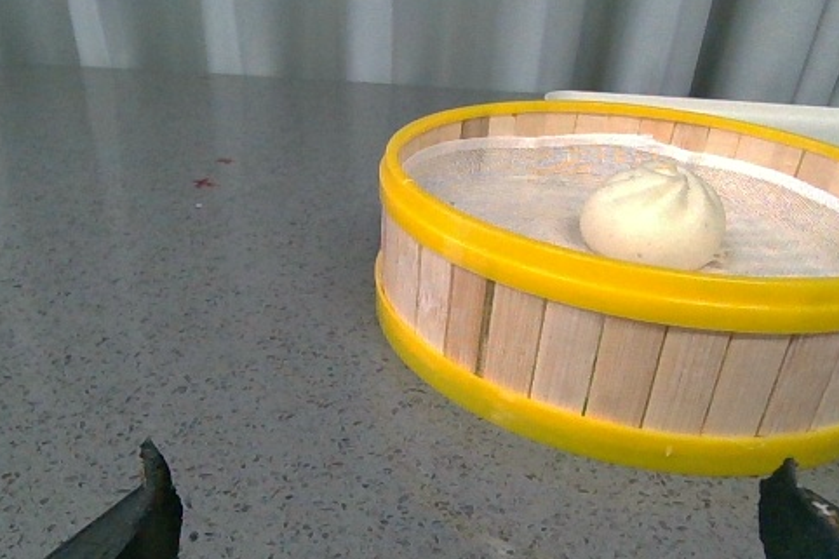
If the yellow-rimmed wooden steamer basket at [611, 361] were knocked straight sideways toward the closer of the photo's left and right edges, which edge would it head for, left or right?
Answer: Right.
Where would you grab the white pleated bun, its right or left side, to pull it out toward the nearest side edge of the image?
Answer: Right.
